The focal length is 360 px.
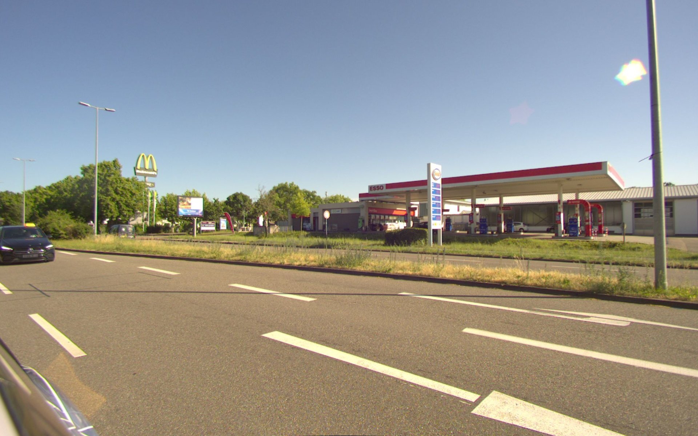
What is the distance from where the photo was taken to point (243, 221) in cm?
7134

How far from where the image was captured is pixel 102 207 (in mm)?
77890

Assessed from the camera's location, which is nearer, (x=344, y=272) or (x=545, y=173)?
(x=344, y=272)

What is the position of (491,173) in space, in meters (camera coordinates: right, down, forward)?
(13.65, -3.86, 33.51)

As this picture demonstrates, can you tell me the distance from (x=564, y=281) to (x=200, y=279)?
890 cm

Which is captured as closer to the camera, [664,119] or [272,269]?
[664,119]

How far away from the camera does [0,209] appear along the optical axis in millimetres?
50531

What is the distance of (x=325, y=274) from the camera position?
10.8 meters

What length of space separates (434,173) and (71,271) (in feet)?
77.5

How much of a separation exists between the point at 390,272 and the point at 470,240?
23.7 metres

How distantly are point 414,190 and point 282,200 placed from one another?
4441 centimetres

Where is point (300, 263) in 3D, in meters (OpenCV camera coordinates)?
(-1.45, 1.53, 12.32)

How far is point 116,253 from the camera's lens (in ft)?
62.0

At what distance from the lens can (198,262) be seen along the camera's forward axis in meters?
14.6

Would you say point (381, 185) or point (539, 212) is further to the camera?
point (539, 212)

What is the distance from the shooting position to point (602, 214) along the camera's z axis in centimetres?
3793

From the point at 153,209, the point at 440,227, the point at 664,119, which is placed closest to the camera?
the point at 664,119

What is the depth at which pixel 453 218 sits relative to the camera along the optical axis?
6053 centimetres

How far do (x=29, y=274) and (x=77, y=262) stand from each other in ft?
12.4

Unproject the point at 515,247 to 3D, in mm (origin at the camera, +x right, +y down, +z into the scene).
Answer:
(12123, 2087, 25599)

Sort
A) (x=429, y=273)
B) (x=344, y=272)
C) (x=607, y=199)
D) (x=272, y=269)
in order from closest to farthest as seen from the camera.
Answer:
(x=429, y=273)
(x=344, y=272)
(x=272, y=269)
(x=607, y=199)

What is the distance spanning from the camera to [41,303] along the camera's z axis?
280 inches

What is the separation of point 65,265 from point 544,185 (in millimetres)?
38310
